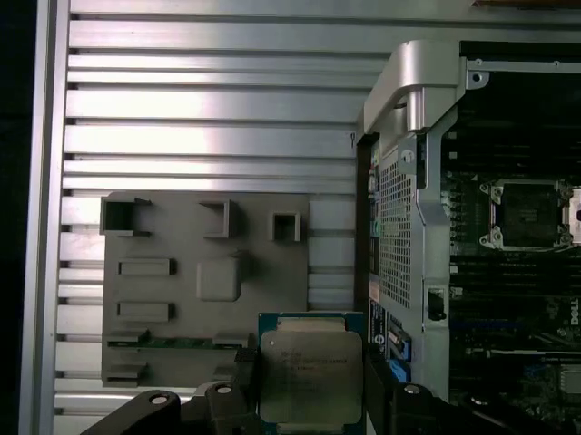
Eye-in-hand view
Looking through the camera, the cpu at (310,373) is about 6 inches away.
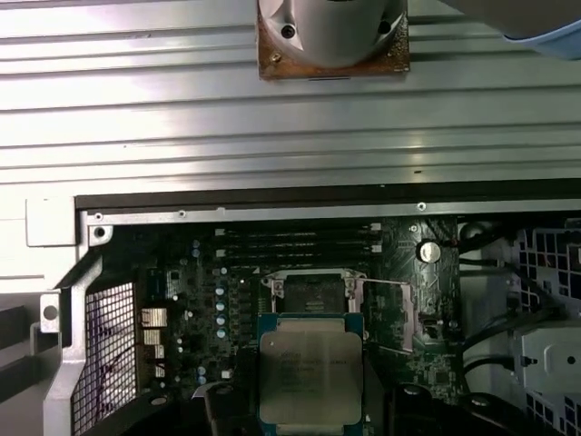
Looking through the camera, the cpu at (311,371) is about 6 inches away.
